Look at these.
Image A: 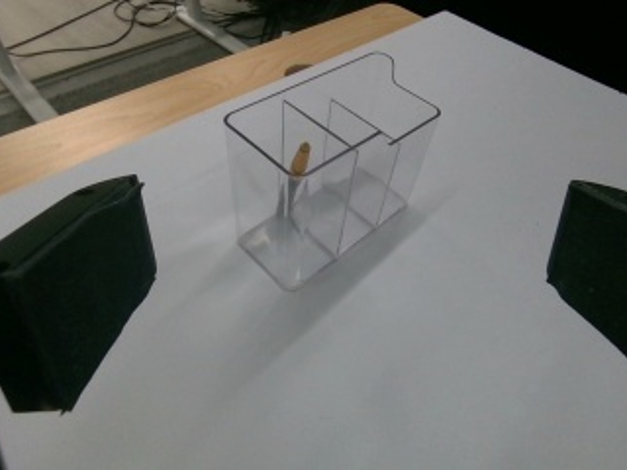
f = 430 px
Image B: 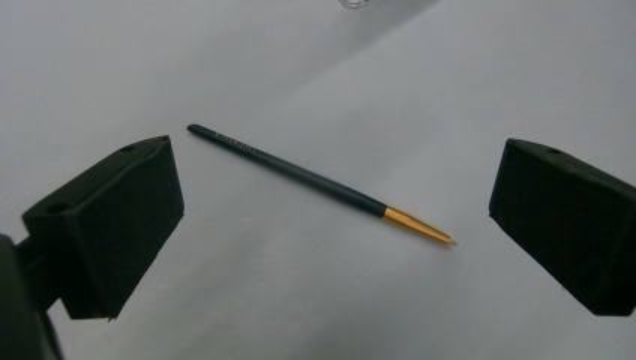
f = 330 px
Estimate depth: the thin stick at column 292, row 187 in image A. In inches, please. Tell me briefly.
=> 8.0 inches.
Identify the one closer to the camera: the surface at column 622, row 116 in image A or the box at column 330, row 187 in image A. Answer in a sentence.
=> The closer one is the box at column 330, row 187 in image A.
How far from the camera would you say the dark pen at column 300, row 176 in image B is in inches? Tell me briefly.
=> Around 6.5 inches.
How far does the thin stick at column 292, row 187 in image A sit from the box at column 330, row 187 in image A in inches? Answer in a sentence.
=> My estimate is 1.0 inches.
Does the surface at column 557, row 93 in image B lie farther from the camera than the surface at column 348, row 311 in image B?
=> yes
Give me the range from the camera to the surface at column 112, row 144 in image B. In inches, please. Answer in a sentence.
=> The surface at column 112, row 144 in image B sits about 6.5 inches away.
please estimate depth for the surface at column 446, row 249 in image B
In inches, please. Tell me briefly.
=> Close to 6.5 inches.
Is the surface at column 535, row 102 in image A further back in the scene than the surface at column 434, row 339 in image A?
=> yes
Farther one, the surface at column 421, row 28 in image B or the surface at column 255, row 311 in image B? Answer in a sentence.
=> The surface at column 421, row 28 in image B is further away.
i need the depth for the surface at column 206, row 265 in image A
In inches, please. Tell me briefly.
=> 11.2 inches, roughly.
